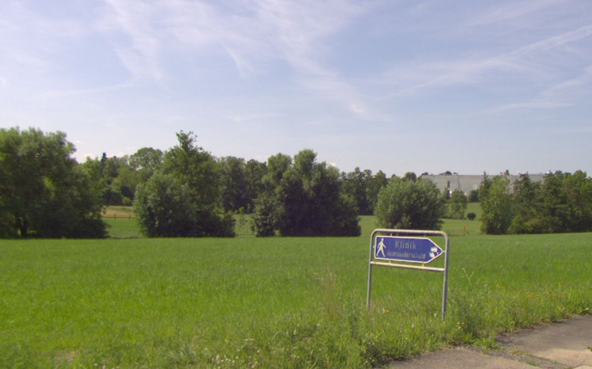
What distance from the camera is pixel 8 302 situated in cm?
1050

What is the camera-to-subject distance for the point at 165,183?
73.3 meters

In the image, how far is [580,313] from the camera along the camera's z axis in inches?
334

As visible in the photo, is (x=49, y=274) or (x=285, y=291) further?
(x=49, y=274)

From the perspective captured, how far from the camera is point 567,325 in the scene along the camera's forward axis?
7.55 m

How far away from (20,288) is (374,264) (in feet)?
30.0

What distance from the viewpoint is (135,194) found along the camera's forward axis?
72325 mm

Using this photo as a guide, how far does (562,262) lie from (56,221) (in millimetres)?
57618

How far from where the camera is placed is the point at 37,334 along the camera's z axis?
7871 millimetres

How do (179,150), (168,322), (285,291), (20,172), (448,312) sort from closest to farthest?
1. (448,312)
2. (168,322)
3. (285,291)
4. (20,172)
5. (179,150)

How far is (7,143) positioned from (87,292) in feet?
184

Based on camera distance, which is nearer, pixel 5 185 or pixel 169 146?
pixel 5 185

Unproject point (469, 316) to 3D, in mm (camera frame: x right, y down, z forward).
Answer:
(2136, 1566, 6751)

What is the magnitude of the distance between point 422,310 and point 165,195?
6704 centimetres

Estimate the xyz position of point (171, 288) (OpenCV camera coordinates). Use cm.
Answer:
(-293, 238, 1315)

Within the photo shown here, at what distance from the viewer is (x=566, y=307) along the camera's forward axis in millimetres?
8371

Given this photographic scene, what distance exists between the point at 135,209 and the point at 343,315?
228 feet

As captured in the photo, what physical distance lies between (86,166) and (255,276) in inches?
2385

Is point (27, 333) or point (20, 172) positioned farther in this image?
point (20, 172)

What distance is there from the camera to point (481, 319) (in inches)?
271

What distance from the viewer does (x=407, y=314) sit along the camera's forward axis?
6.98 m

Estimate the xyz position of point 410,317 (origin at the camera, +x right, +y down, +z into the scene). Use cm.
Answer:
(153, 172, 732)

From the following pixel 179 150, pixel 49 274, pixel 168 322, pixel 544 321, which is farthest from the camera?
pixel 179 150
